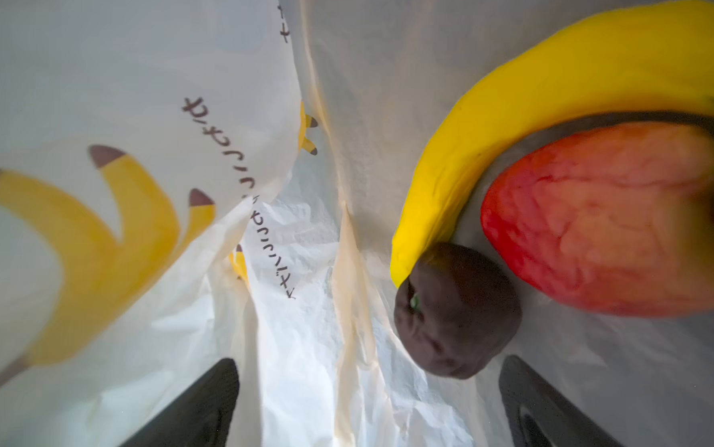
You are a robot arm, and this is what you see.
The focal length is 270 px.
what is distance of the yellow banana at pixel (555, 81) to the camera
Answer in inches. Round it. 3 in.
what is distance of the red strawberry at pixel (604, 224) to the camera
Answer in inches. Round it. 3 in.
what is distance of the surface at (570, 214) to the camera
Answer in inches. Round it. 3 in.
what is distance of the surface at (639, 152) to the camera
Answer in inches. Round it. 3 in.
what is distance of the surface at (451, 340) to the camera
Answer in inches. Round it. 5 in.
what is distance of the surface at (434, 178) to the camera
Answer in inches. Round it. 5 in.
